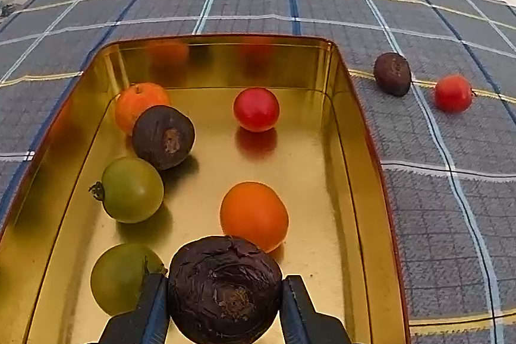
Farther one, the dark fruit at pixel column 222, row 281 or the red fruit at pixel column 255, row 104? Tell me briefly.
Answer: My answer is the red fruit.
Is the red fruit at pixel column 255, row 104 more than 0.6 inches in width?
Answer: yes
